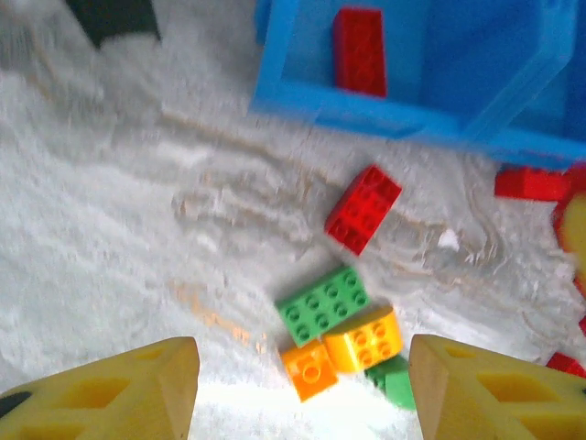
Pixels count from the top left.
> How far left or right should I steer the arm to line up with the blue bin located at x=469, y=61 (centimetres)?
The side-to-side move that centers the gripper on the blue bin located at x=469, y=61 is 11.2 centimetres right.
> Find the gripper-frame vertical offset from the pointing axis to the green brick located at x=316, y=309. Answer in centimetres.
The up/down move of the end effector in its own frame that lines it up with the green brick located at x=316, y=309 is 9.5 centimetres down.
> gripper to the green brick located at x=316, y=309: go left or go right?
The green brick located at x=316, y=309 is positioned to the gripper's right.
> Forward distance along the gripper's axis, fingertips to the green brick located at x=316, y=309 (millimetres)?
In the gripper's forward direction, the gap from the tips to the green brick located at x=316, y=309 measures 134 millimetres.
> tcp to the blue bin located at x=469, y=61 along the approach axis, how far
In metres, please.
Looking down the gripper's axis, the fingertips are behind the blue bin located at x=469, y=61 by 0.195 metres.
